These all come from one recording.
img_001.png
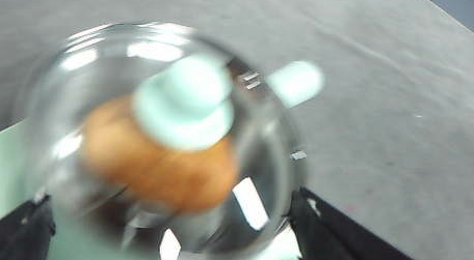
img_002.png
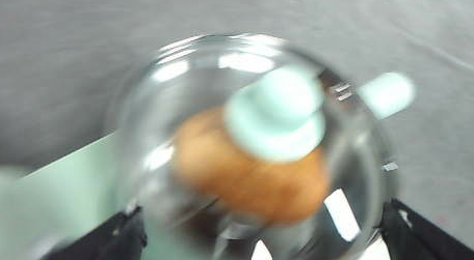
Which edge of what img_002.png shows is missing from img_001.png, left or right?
Left
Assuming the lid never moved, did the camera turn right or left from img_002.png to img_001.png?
Right
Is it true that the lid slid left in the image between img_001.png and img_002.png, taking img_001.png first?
No
